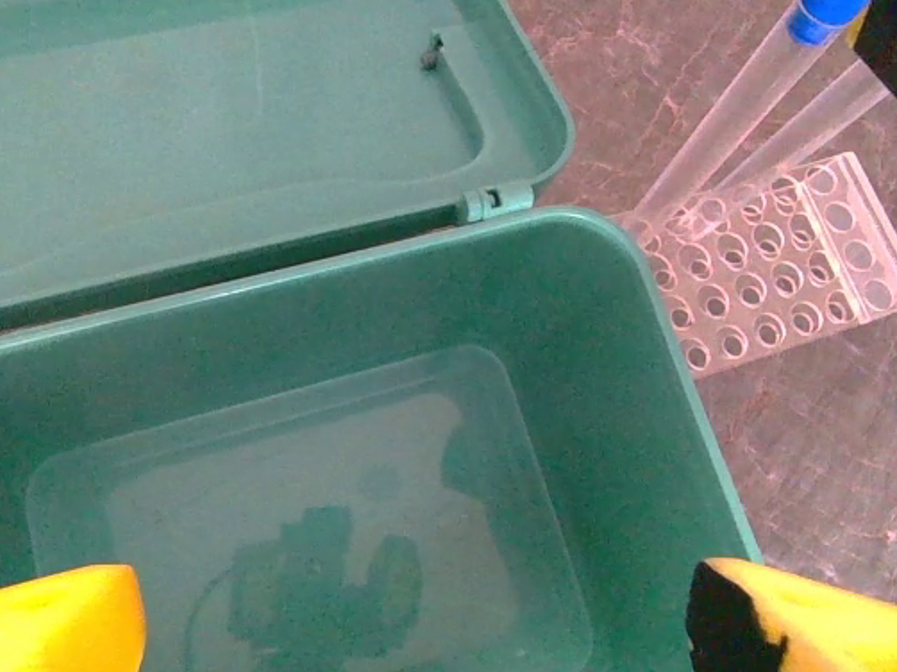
Horizontally, relative to the rack @ (769, 265), is the teal hinged case @ (628, 426) left or right in the picture?

Left.

I need the tilted blue-capped tube @ (787, 50) at the teal hinged case @ (628, 426). Do I move it left or right in the picture?

Left.

If the gripper were moved 60 mm forward, would its fingertips pass beyond the teal hinged case @ (628, 426)?

No.

For moving the teal hinged case @ (628, 426) to the rack @ (769, 265), state the direction in the image: up or down.

Up.

From where the camera sits, is the tilted blue-capped tube @ (787, 50) farther or closer than the rack @ (769, 265)?

Closer.

Ignoring horizontal offset, is the teal hinged case @ (628, 426) down or up from the tilted blue-capped tube @ (787, 50) in the frame?

Down.

